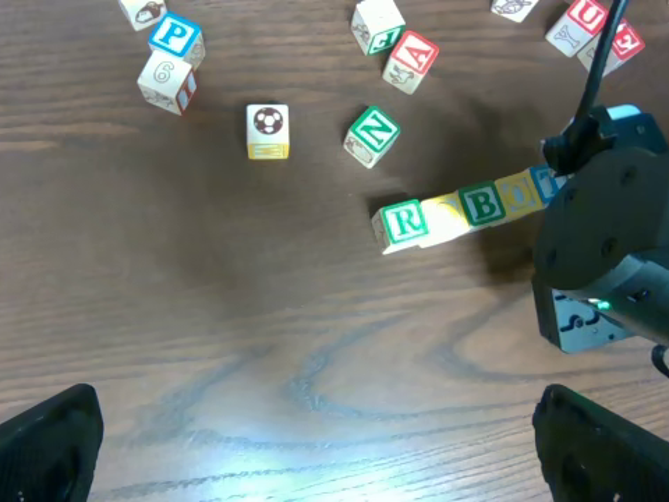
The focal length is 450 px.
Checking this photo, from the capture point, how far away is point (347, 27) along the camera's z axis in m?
0.382

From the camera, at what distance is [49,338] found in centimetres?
30.3

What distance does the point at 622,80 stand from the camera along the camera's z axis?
410 mm

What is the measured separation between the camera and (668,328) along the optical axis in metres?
0.152

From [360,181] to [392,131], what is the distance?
0.149ft

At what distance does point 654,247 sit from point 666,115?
352mm

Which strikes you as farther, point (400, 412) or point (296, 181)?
point (296, 181)

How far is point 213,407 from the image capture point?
1.015 feet

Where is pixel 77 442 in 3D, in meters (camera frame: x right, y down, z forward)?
(-0.051, 0.038, 0.087)

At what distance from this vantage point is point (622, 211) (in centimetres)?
16.2

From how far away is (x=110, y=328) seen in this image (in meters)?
0.310

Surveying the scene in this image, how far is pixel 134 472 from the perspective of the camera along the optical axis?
29.4 centimetres

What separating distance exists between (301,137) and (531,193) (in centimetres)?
17.9

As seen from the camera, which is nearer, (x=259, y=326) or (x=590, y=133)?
(x=590, y=133)

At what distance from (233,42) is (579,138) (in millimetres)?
267

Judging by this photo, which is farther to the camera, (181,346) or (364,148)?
(364,148)

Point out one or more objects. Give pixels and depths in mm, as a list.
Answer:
- ball block (266, 128): 321 mm

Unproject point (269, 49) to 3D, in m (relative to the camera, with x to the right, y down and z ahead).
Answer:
(-0.053, -0.165, 0.368)
